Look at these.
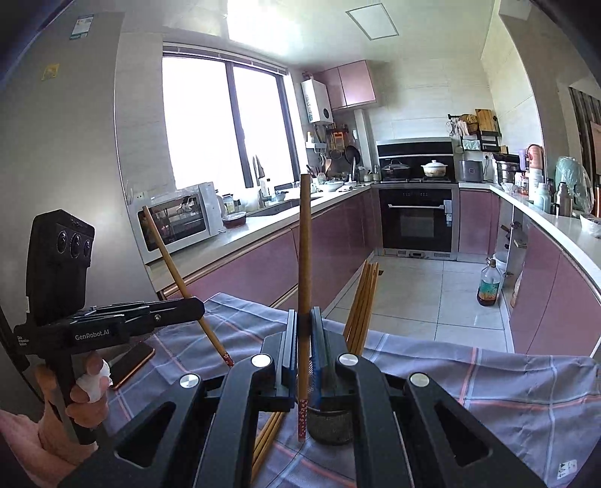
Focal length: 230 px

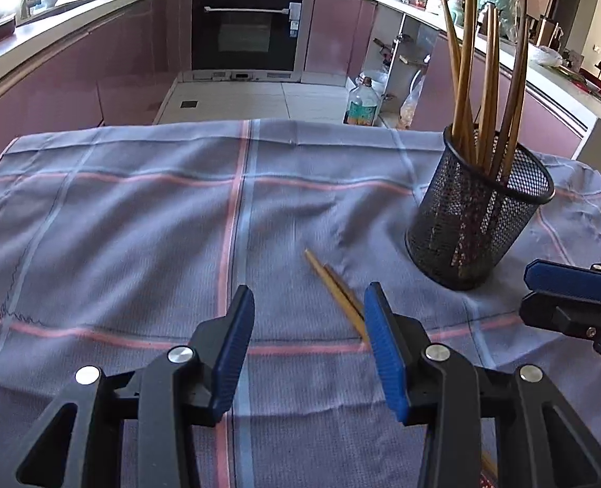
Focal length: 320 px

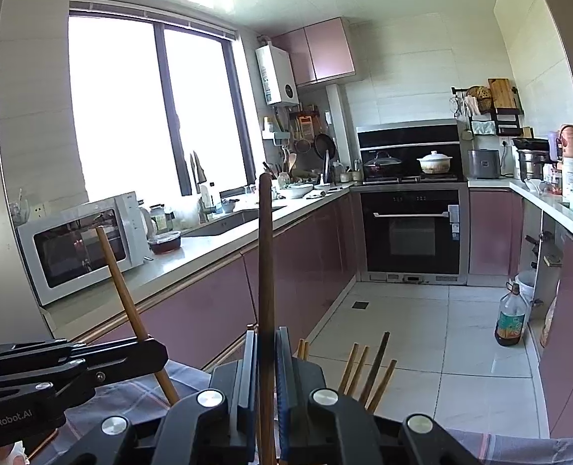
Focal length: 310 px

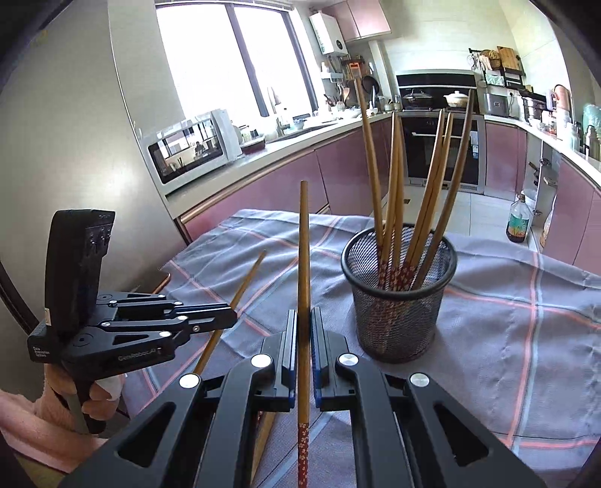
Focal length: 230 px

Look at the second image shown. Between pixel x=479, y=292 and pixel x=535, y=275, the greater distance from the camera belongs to pixel x=479, y=292.
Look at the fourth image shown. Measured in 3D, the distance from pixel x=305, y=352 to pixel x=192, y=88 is 165 centimeters.
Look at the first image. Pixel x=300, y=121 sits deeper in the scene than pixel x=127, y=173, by 124 centimeters.
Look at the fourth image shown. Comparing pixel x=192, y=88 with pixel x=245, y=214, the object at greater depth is pixel x=192, y=88.
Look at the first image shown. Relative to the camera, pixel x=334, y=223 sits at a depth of 160 centimeters.
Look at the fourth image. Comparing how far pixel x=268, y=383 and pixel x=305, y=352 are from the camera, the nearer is pixel x=268, y=383.
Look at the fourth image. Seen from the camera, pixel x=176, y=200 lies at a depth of 62 centimeters.
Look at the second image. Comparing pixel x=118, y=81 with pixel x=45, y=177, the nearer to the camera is pixel x=45, y=177.
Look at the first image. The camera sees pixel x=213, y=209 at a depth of 101 centimeters.
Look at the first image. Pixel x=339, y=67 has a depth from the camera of 201 centimeters.
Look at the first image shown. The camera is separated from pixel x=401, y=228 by 223 centimeters.
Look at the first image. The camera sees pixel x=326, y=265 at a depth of 155 centimeters.
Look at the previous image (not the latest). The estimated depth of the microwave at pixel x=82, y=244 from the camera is 77 centimeters.
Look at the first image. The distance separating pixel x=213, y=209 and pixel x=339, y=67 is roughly 245 centimeters.
